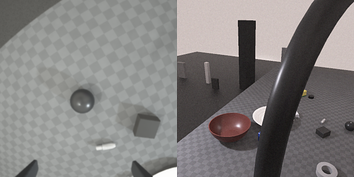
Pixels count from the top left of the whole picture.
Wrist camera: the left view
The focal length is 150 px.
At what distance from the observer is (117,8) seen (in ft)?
0.795

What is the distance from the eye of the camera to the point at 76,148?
1.027 ft

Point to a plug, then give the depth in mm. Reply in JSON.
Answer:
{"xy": [105, 146], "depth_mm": 292}

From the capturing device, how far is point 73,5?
24.8cm

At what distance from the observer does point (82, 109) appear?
0.247 metres

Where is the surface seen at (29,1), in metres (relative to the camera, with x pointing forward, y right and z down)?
(1.020, -0.458, -0.689)

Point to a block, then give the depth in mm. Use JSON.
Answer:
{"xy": [146, 126], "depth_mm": 262}

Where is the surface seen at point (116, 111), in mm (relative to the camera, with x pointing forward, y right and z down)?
(286, 53, 43)

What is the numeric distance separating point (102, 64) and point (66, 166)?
0.804ft

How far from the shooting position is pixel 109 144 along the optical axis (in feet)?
0.957

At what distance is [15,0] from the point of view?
3.361ft

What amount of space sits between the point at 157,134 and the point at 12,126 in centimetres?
32.0

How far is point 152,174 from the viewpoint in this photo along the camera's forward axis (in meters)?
0.315

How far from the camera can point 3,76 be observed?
11.47 inches

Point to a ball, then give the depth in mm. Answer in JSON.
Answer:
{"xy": [82, 101], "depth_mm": 243}

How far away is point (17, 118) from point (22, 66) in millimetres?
116
